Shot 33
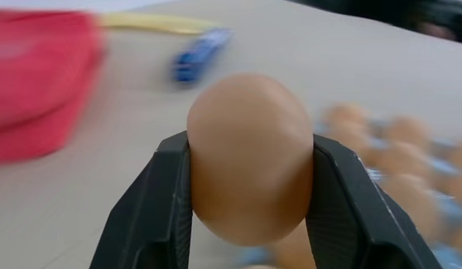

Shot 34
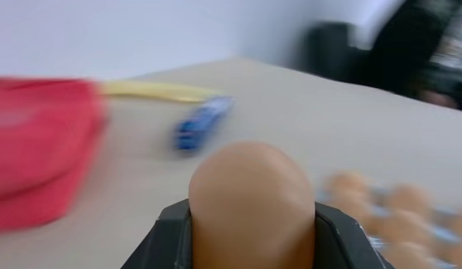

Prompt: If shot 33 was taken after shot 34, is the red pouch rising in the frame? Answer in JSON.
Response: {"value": "yes"}

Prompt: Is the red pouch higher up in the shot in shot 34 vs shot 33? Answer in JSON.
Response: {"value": "no"}

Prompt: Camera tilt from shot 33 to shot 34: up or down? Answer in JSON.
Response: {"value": "up"}

